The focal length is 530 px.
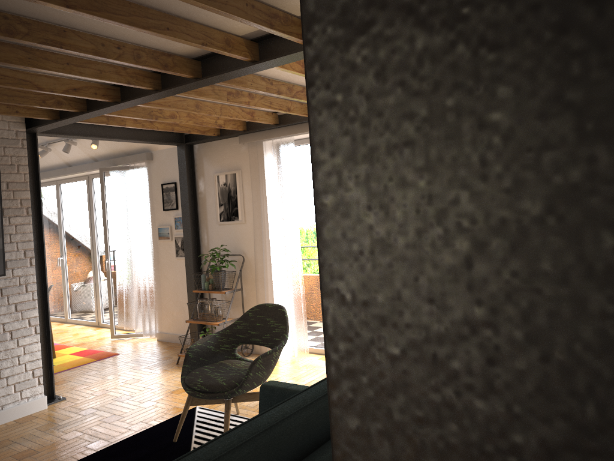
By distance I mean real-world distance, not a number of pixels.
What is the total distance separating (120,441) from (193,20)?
2.85 m

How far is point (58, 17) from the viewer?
2.50 metres

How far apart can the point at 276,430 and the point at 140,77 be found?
2441 mm

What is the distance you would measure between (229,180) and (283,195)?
775 mm

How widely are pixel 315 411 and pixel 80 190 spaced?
698cm

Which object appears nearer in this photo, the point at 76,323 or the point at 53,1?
the point at 53,1

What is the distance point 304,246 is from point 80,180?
166 inches

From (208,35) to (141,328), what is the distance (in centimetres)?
501

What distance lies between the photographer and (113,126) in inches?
211

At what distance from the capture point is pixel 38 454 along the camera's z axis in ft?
11.7

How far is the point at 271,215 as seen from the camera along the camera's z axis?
5.47 metres

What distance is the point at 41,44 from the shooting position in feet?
8.24

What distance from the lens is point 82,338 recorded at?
716 cm

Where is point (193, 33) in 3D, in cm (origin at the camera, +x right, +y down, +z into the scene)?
(-57, -87, 265)

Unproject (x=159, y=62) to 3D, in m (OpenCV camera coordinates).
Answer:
(-0.85, -0.84, 3.07)

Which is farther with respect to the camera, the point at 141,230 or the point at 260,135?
the point at 141,230

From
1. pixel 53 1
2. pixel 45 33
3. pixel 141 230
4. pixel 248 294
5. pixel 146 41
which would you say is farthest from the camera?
pixel 141 230

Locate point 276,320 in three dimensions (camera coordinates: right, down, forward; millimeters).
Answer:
(-219, 810, 3835)

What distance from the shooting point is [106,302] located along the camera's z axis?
7764 mm

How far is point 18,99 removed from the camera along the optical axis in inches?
144

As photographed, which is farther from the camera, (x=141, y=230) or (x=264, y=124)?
(x=141, y=230)

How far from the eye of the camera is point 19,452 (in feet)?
11.9

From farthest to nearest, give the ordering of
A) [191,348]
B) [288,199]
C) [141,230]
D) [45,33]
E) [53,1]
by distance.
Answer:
[141,230], [288,199], [191,348], [45,33], [53,1]
